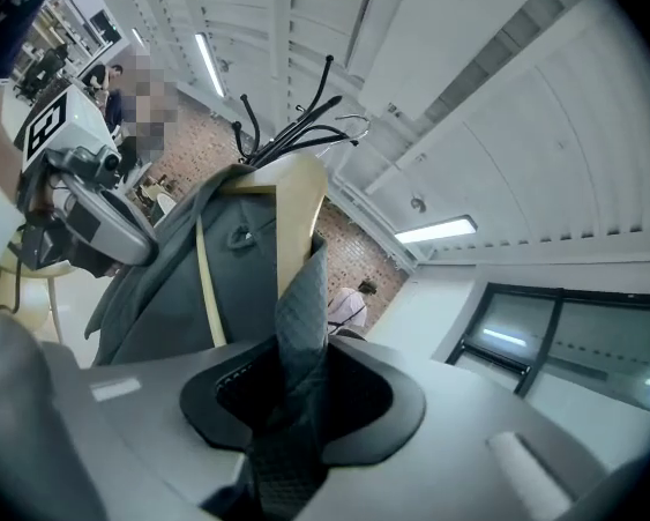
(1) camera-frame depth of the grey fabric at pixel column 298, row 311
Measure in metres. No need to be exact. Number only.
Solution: 0.1
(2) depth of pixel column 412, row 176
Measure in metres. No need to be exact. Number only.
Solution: 1.9
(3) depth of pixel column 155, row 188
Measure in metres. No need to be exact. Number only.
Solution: 1.9
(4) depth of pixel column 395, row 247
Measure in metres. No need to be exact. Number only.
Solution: 3.0
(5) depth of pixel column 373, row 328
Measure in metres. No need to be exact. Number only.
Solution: 3.0
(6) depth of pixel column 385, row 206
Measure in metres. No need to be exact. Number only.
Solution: 2.7
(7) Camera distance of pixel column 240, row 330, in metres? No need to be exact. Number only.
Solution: 0.1
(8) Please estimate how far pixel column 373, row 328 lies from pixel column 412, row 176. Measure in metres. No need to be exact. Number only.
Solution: 2.5
